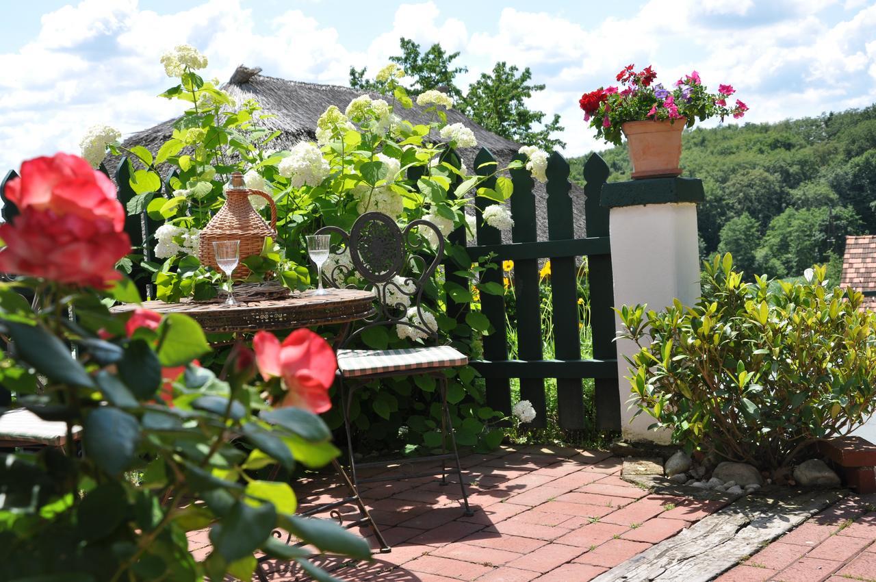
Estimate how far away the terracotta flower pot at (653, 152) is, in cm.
361.5
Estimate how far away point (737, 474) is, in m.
3.109
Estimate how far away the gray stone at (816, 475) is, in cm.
304.3
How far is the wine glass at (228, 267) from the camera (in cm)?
268.9
